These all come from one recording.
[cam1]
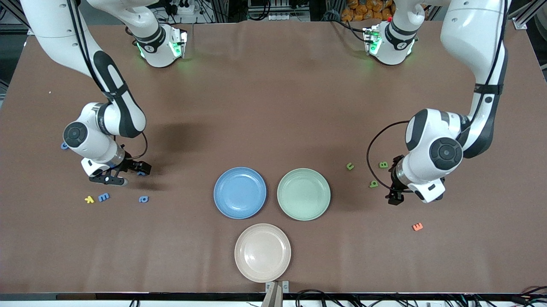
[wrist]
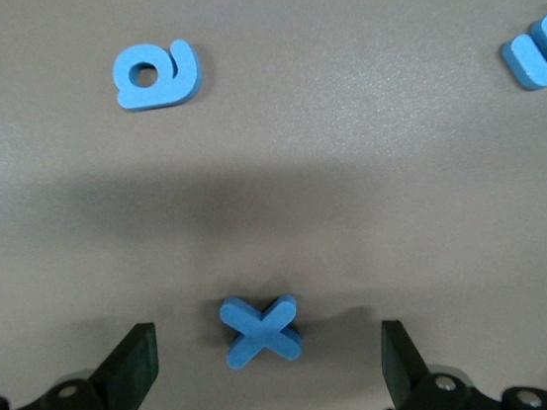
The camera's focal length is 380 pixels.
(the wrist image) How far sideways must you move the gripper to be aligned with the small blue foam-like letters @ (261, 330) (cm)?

0.3 cm to the left

